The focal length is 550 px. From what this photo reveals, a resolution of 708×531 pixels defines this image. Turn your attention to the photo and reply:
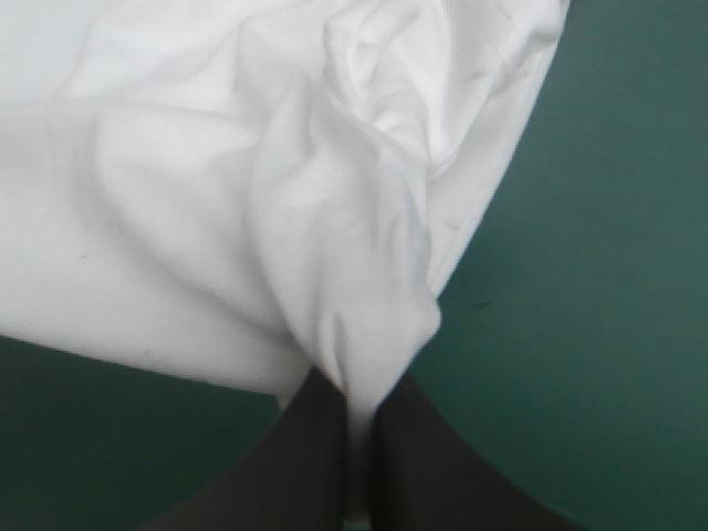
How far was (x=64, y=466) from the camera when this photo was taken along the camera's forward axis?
0.870 feet

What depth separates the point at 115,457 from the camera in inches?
10.32

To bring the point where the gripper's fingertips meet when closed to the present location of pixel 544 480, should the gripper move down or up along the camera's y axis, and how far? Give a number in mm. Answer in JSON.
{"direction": "down", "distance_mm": 74}

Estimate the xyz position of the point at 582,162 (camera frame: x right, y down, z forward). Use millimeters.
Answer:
(94, -32, 224)

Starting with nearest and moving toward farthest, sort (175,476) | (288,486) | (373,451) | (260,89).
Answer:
(288,486) → (373,451) → (260,89) → (175,476)

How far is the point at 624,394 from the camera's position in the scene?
23.5 cm

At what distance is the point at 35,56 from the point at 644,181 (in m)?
0.253

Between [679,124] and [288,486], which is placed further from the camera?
[679,124]

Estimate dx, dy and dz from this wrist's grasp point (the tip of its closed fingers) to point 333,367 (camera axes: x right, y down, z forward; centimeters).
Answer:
(-0.5, -0.8, -1.8)

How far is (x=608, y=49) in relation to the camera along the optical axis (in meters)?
0.217

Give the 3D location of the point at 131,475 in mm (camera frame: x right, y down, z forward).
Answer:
(-106, 112, 263)

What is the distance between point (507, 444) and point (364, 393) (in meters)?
0.172

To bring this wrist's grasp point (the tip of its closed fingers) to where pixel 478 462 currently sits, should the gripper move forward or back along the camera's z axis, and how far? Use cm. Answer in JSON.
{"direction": "back", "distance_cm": 4.6}

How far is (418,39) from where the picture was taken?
207 millimetres

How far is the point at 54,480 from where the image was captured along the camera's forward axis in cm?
26.7

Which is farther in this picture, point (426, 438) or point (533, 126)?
point (533, 126)

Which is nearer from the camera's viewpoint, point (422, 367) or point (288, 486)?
point (288, 486)

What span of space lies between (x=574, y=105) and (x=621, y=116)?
1.9 cm

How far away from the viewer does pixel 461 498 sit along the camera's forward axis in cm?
6.6

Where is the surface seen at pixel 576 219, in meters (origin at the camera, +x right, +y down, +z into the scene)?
(0.093, -0.008, 0.228)

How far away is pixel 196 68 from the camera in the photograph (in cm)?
21.8

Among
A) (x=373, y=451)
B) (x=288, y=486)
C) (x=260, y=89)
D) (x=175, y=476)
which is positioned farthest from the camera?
(x=175, y=476)

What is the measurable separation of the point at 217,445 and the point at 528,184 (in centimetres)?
18.3

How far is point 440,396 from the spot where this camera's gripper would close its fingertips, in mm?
132

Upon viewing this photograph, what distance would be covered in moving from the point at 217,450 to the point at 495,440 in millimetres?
127

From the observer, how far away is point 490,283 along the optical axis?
235mm
